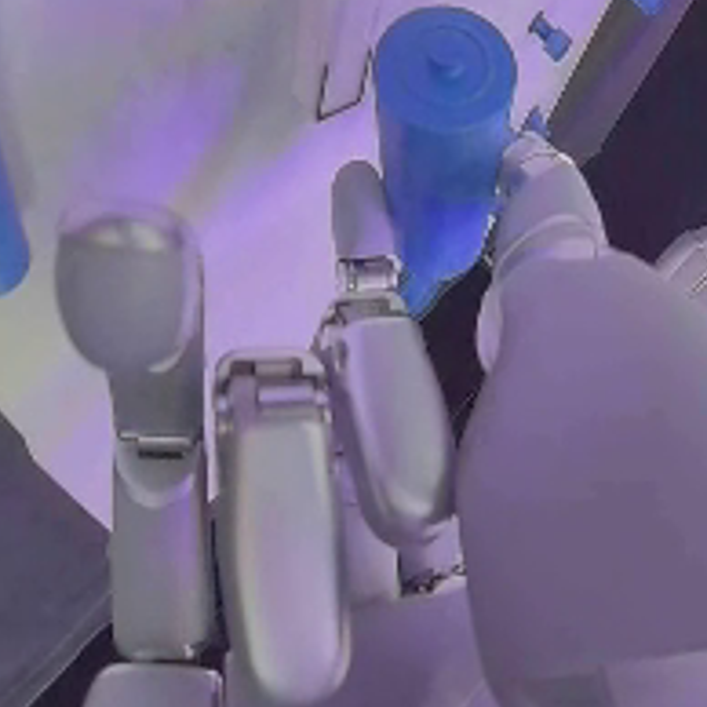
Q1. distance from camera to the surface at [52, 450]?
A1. approx. 16.9 centimetres

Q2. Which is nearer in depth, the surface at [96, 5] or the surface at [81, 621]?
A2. the surface at [96, 5]

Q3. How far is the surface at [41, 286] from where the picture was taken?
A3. approx. 12.2 centimetres

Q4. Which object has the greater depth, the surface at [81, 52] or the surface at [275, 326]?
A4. the surface at [275, 326]

